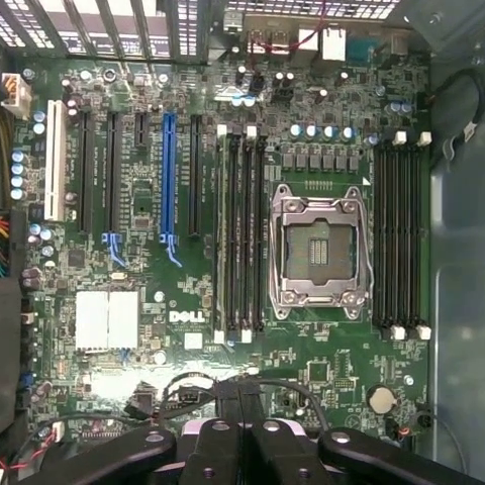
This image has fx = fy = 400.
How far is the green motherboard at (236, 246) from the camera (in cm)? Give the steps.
Real size ≈ 30.9 cm
Opposite edges: (27, 248), (427, 245)
Size in the image = √((427 − 27)² + (248 − 245)²) = 400 px
Distance from the camera = focal length × real size / size in the image = 400 × 30.9 / 400 = 30.9 cm
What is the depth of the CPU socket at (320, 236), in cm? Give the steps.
Real size ≈ 8.3 cm
Opposite edges: (320, 198), (320, 306)
Size in the image = 306 − 198 = 108 px
Distance from the camera = focal length × real size / size in the image = 400 × 8.3 / 108 = 30.7 cm
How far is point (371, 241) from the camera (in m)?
0.31
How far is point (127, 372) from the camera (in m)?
0.30
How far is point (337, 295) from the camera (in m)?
0.31
